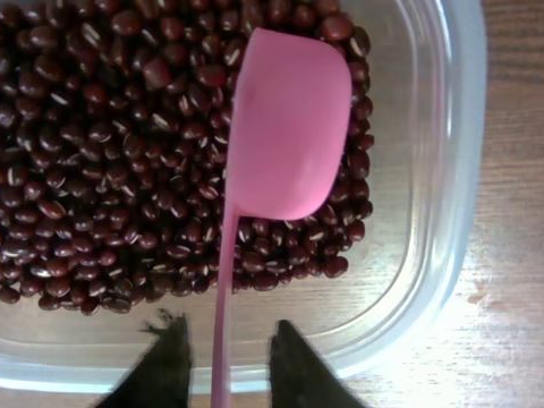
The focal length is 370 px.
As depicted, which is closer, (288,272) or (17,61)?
(17,61)

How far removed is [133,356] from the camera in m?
0.195

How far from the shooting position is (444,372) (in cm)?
19.4

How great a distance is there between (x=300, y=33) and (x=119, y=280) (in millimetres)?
93

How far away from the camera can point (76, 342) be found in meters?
0.193

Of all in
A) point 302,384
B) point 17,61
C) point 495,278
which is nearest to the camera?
point 302,384

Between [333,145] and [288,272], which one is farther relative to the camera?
[288,272]

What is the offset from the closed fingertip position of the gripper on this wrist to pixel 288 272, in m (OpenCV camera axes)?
(0.015, -0.012, 0.028)

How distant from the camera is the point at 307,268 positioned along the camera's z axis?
121 mm

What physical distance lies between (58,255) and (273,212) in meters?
0.071

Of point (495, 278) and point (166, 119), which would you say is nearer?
point (166, 119)

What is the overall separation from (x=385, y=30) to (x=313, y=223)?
0.248 ft

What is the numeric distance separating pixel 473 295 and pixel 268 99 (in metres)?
0.144

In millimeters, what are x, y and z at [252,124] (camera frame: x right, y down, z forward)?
(-5, -19, 90)

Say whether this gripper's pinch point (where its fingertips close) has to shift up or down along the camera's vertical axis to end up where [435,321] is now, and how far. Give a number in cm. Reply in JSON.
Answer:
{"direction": "down", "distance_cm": 2.1}

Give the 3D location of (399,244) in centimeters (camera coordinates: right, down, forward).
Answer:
(5.5, 1.8, 16.7)

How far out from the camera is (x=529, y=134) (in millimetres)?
148

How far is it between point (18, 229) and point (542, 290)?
0.211 metres

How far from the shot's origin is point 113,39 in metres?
0.092

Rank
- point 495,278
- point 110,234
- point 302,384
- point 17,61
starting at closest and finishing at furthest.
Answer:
point 302,384 < point 17,61 < point 110,234 < point 495,278

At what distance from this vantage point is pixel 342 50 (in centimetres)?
9.7

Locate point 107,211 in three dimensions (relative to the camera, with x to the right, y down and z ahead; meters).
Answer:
(-0.052, 0.002, 0.112)

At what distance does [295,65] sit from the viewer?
8.9 centimetres

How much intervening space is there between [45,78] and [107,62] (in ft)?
0.055

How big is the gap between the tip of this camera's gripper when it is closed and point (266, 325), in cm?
9.5

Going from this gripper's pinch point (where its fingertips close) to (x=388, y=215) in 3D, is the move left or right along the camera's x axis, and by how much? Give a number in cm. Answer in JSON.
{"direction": "right", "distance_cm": 5.9}

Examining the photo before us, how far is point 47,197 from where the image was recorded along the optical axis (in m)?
0.105
